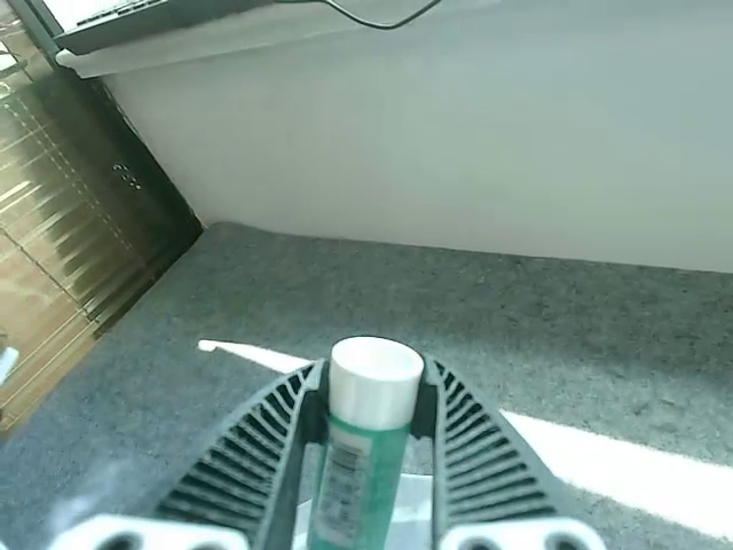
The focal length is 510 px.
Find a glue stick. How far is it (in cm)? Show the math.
Position in the image: (375, 372)
Endpoints: (327, 441), (403, 451)
Size in pixels = √((403 - 327)² + (451 - 441)²) = 77 px
Real size ≈ 1.8 cm
Depth = focal length × real size / size in pixels = 510 × 1.8 / 77 = 11.9 cm
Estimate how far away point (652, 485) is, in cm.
32.4
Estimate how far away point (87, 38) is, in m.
0.498
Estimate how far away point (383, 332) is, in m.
0.492
